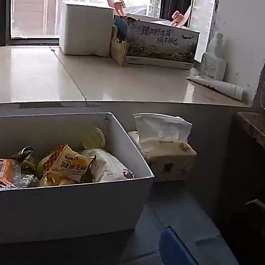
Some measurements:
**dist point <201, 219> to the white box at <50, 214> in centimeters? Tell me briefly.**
About 31.2 cm.

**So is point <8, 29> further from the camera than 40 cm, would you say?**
Yep

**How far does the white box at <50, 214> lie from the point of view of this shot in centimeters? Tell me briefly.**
Its depth is about 34.7 cm.

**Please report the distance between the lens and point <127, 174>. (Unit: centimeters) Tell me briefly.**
Somewhere near 40.8 cm.

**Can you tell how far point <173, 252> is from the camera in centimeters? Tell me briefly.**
The camera is 10.4 cm from point <173, 252>.

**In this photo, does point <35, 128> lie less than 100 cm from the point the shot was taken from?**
Yep

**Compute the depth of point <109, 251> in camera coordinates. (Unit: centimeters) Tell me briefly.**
Point <109, 251> sits about 39.3 cm away.

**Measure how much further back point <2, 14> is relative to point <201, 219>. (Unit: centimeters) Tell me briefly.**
by 32.8 cm

